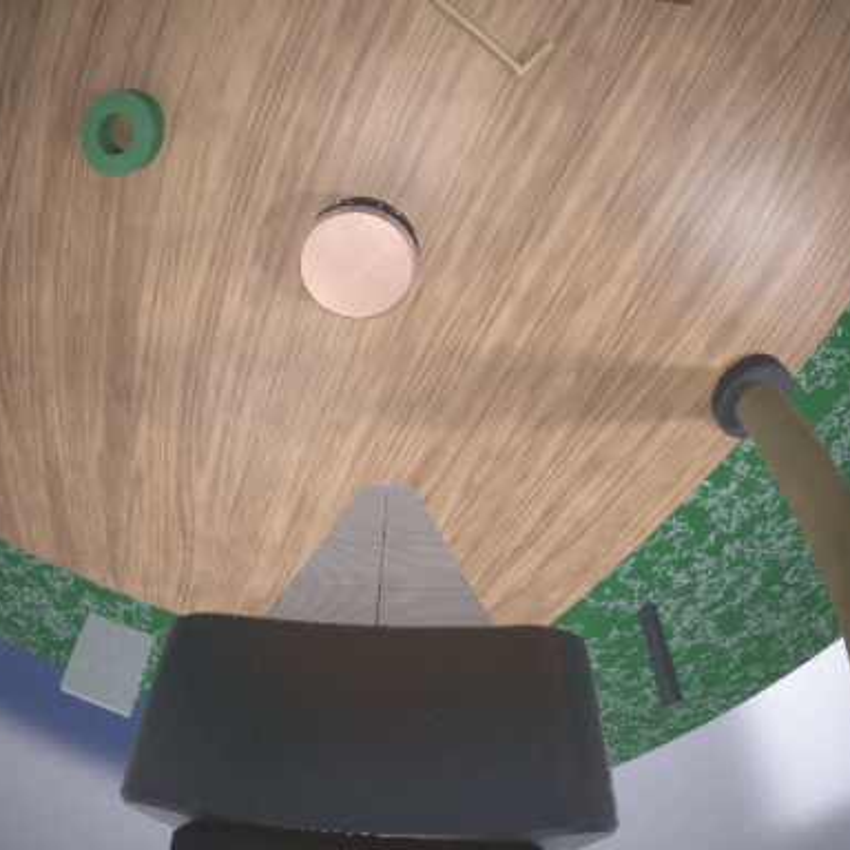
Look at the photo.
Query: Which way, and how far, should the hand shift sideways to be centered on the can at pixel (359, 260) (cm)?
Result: 3.3 cm to the left
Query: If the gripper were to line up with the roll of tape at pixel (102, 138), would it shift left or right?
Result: left
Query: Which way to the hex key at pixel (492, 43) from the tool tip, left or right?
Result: right
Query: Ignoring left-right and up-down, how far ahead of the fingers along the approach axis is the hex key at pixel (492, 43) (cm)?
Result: 23.5 cm
